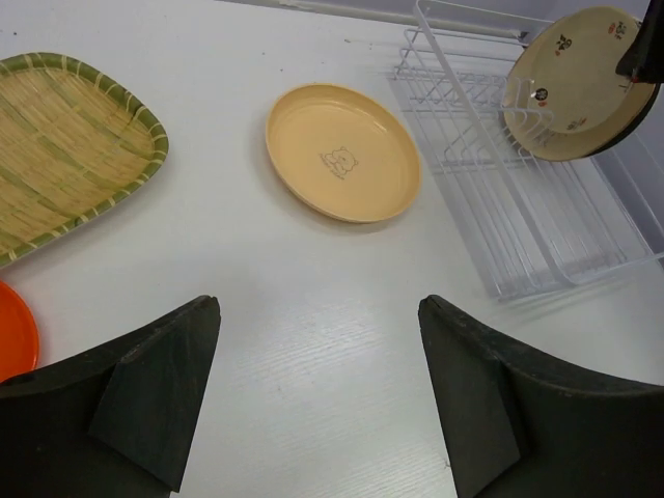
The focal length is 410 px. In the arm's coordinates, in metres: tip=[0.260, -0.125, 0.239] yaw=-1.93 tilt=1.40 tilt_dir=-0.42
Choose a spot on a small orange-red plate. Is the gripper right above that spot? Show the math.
Small orange-red plate: at (19, 339)
Going straight down, the gripper lands at: (232, 397)
Gap right in the picture ≈ -0.159 m
Gap up in the picture ≈ 0.029 m
Picture right, in the arm's axes = (cos(yaw), sin(yaw)) = (cos(-1.93), sin(-1.93)) = (-0.352, -0.936)
Picture up, in the arm's axes = (-sin(yaw), cos(yaw)) = (0.936, -0.352)
Move = gap right × picture right + gap up × picture up = -0.159 × (-0.352, -0.936) + 0.029 × (0.936, -0.352) = (0.083, 0.139) m
New position = tip + move = (0.260, -0.125) + (0.083, 0.139) = (0.343, 0.014) m
Distance to move = √(0.083² + 0.139²) = 0.162 m
Lined up (within 0.02 m)? 0.162 ≥ 0.02, so no
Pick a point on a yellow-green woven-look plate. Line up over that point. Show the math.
Yellow-green woven-look plate: at (81, 142)
Going straight down, the gripper lands at: (232, 397)
Gap right in the picture ≈ -0.166 m
Gap up in the picture ≈ 0.215 m
Picture right, in the arm's axes = (cos(yaw), sin(yaw)) = (cos(-1.93), sin(-1.93)) = (-0.352, -0.936)
Picture up, in the arm's axes = (-sin(yaw), cos(yaw)) = (0.936, -0.352)
Move = gap right × picture right + gap up × picture up = -0.166 × (-0.352, -0.936) + 0.215 × (0.936, -0.352) = (0.260, 0.080) m
New position = tip + move = (0.260, -0.125) + (0.260, 0.080) = (0.520, -0.045) m
Distance to move = √(0.260² + 0.080²) = 0.272 m
Already lined up (within 0.02 m)? 0.272 ≥ 0.02, so no
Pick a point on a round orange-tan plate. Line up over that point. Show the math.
Round orange-tan plate: at (342, 153)
Going straight down, the gripper lands at: (232, 397)
Gap right in the picture ≈ 0.100 m
Gap up in the picture ≈ 0.291 m
Picture right, in the arm's axes = (cos(yaw), sin(yaw)) = (cos(-1.93), sin(-1.93)) = (-0.352, -0.936)
Picture up, in the arm's axes = (-sin(yaw), cos(yaw)) = (0.936, -0.352)
Move = gap right × picture right + gap up × picture up = 0.100 × (-0.352, -0.936) + 0.291 × (0.936, -0.352) = (0.237, -0.196) m
New position = tip + move = (0.260, -0.125) + (0.237, -0.196) = (0.497, -0.321) m
Distance to move = √(0.237² + (-0.196)²) = 0.308 m
Already lined up (within 0.02 m)? 0.308 ≥ 0.02, so no
